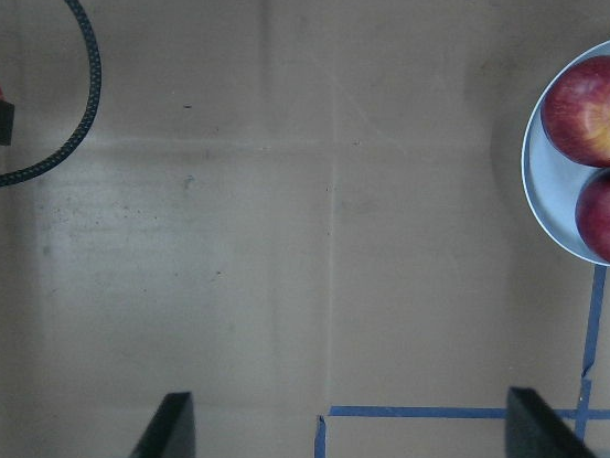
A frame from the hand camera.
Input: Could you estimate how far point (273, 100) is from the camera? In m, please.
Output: 0.41 m
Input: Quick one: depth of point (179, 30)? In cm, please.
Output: 40 cm
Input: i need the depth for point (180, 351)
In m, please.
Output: 0.45 m
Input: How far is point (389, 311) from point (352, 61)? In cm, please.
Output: 21 cm
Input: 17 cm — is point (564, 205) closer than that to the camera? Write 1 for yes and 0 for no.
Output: 0
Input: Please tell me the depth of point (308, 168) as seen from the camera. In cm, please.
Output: 42 cm
